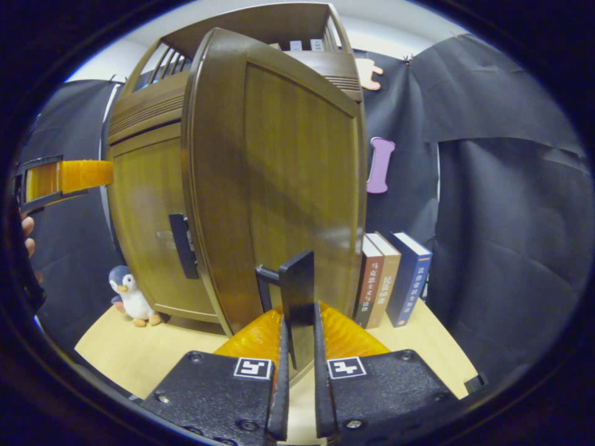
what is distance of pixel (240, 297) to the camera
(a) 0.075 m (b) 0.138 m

b

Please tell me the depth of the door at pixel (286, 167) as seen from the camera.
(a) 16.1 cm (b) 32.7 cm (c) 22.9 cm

a

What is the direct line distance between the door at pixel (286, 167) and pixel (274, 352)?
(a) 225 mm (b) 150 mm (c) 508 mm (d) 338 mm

b

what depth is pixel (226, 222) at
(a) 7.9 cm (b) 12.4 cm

b

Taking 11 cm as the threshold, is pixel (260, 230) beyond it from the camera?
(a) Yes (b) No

a

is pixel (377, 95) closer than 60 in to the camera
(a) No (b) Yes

b

